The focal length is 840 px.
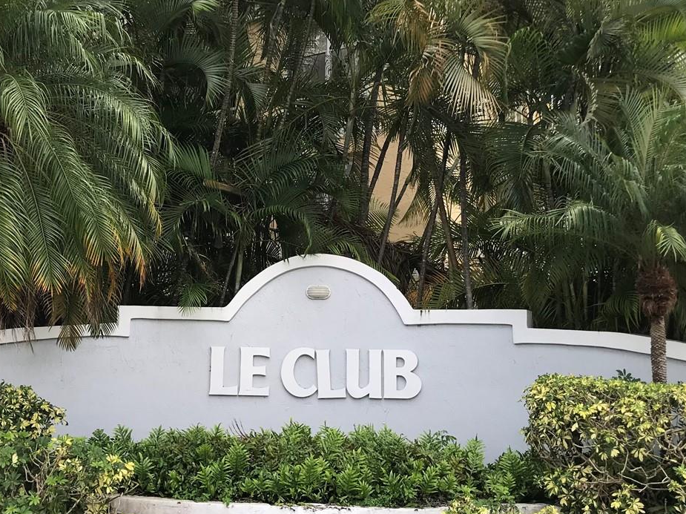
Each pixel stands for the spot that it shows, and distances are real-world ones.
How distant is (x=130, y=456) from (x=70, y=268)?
1828 millimetres

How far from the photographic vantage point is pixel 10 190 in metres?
7.41

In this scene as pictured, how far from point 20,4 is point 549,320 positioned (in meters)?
6.85

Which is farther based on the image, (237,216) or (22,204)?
(237,216)

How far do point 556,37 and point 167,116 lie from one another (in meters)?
4.70

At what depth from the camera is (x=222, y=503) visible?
6.99 meters

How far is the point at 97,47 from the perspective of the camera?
7.91m

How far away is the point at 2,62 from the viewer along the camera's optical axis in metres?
7.15

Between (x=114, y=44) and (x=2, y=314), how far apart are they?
3249mm

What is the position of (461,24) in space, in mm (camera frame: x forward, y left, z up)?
(9094, -1257, 2490)

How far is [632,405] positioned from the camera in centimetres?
693

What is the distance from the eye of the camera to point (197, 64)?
9.98m

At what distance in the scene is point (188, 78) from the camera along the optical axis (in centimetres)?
1031

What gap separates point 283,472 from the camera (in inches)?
279

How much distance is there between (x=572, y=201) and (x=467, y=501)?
3095 millimetres

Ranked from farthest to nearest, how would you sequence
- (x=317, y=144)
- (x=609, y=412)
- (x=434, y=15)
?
(x=317, y=144)
(x=434, y=15)
(x=609, y=412)

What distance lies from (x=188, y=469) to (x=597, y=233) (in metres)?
4.34

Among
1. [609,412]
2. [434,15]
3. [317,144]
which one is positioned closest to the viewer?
[609,412]

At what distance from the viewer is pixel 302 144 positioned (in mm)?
10463

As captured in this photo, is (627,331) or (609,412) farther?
(627,331)

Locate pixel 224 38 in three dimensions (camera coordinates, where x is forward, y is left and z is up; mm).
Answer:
(10605, 1516, 2780)

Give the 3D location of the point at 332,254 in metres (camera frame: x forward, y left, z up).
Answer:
(9.65, 0.13, 0.03)
